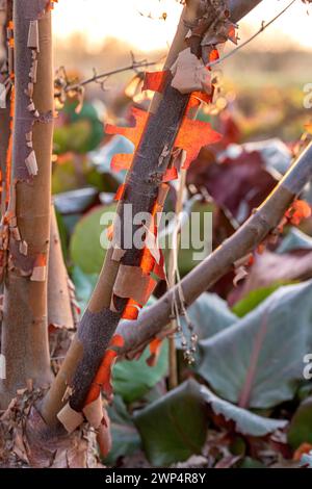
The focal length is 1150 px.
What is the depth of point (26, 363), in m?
1.16
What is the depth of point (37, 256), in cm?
111.0
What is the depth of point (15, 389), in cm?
116.4
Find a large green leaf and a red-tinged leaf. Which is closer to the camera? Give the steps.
Large green leaf: pixel (174, 426), depth ~ 143.6 cm
Red-tinged leaf: pixel (234, 179), depth ~ 208.6 cm
Comparison: 143.6 < 208.6
Closer: large green leaf
